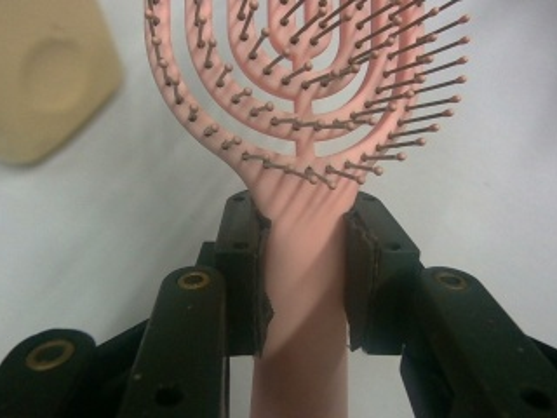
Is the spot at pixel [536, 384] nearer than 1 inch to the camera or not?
no
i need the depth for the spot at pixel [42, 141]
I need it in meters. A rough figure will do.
0.17 meters
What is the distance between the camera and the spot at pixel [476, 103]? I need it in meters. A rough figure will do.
0.22 meters
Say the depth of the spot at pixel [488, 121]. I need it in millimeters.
218 millimeters
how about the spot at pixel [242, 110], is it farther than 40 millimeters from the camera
yes
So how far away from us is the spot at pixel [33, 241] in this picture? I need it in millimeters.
174 millimeters
